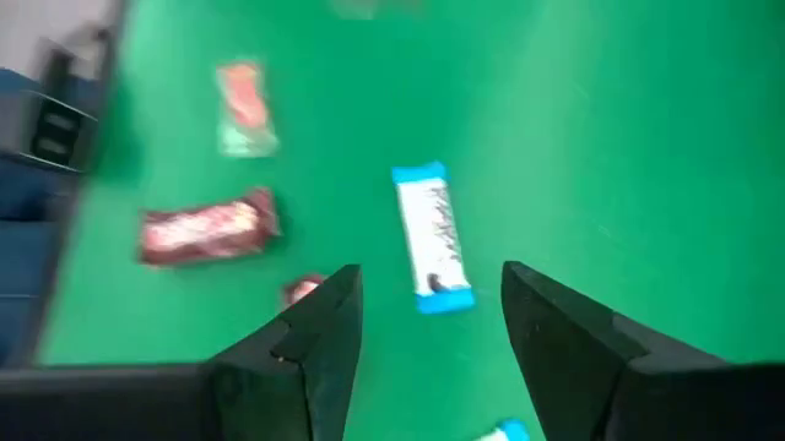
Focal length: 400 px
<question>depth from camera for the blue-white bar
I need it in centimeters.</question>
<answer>25.8 centimetres</answer>
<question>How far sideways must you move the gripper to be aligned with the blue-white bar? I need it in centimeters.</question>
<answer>1.6 centimetres to the right</answer>
